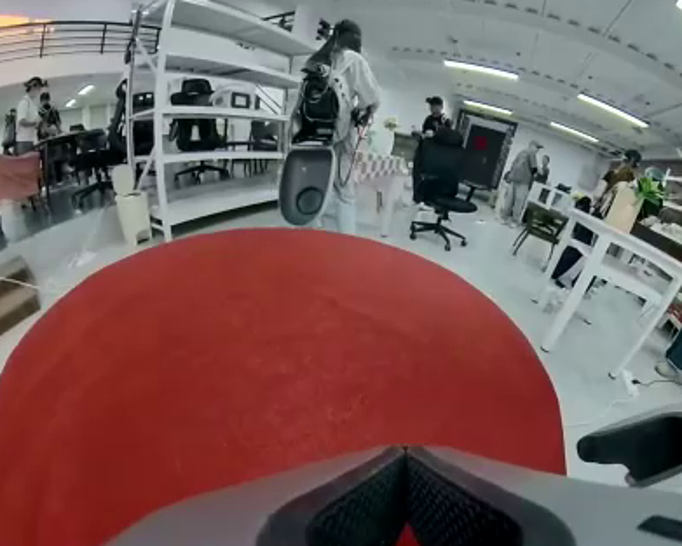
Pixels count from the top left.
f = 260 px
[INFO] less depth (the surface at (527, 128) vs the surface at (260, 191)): surface at (260, 191)
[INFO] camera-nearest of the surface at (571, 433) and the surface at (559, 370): surface at (571, 433)
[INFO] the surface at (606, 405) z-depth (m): 0.76
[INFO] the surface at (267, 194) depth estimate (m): 2.75
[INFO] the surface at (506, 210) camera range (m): 4.20
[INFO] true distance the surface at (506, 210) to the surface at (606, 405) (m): 4.26
